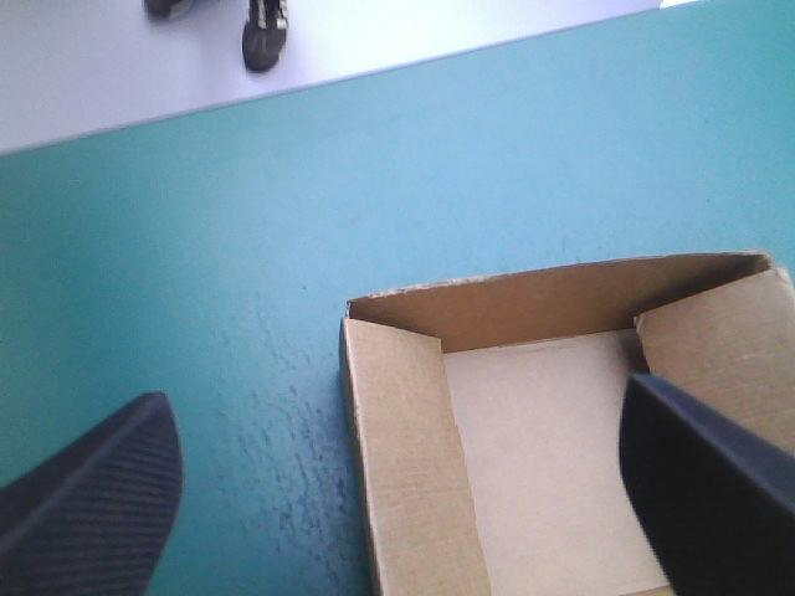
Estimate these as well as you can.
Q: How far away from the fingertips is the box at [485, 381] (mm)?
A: 349 mm
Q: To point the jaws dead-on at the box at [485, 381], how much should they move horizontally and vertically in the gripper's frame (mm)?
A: right: 70 mm, down: 171 mm
